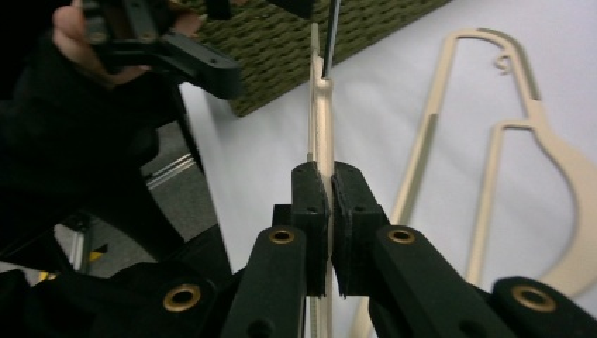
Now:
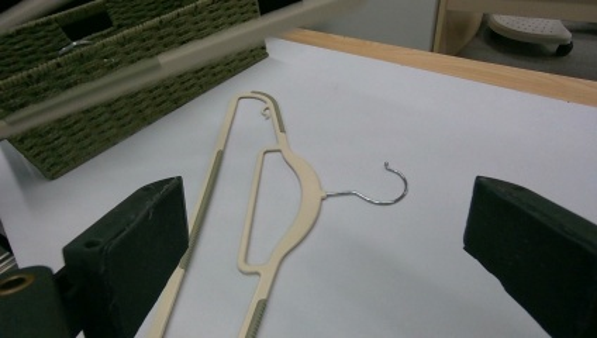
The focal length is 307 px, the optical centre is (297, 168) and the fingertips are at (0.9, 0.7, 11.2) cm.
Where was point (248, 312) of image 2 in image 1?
out of view
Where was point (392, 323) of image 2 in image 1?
out of view
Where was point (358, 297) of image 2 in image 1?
out of view
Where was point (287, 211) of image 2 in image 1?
[549, 234]
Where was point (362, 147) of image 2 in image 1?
out of view
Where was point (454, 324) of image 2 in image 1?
out of view
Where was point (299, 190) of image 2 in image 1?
[569, 203]
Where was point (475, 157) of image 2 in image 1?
out of view
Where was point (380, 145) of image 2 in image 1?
out of view
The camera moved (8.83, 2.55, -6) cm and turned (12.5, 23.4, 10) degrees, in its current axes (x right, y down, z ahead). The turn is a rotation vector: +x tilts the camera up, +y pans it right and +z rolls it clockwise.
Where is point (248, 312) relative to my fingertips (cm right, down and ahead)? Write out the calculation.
In image 1: out of view, so can't triangulate
Depth by eye ≈ 22.0 cm
Right of the camera = (x - centre x) * depth / focal length = (248 - 297) * 22.0 / 307 = -3.5 cm
Down from the camera = (y - centre y) * depth / focal length = (312 - 168) * 22.0 / 307 = 10.3 cm
Offset = (right, down, depth) - fingertips = (-3.5, 10.3, 22.0) - (0.9, 0.7, 11.2) = (-4.4, 9.6, 10.8) cm
Is that point where the fingertips would close? no
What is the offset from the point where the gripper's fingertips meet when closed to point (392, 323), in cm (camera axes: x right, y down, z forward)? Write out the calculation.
In image 1: out of view, so can't triangulate
Depth by eye ≈ 20.3 cm
Right of the camera = (x - centre x) * depth / focal length = (392 - 297) * 20.3 / 307 = 6.3 cm
Down from the camera = (y - centre y) * depth / focal length = (323 - 168) * 20.3 / 307 = 10.2 cm
Offset = (right, down, depth) - fingertips = (6.3, 10.2, 20.3) - (0.9, 0.7, 11.2) = (5.4, 9.5, 9.1) cm
Is that point where the fingertips would close? no
